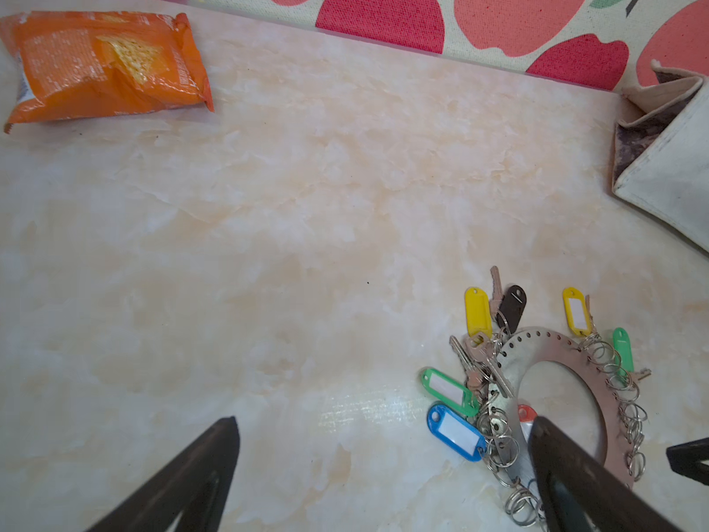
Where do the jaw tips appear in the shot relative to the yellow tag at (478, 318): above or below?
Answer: Below.
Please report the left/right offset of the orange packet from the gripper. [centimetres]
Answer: Left 20.1 cm.
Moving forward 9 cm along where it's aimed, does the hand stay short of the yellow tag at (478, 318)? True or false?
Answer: True.
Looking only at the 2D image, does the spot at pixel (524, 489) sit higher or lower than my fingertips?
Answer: Lower.
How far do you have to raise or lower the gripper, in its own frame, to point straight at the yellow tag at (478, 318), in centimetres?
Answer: Down 7.7 cm.
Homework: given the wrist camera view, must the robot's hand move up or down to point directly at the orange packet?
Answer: Up.
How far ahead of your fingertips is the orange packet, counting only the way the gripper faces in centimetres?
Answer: ~20.3 cm.
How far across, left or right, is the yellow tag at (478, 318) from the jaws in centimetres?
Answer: Right 9.0 cm.
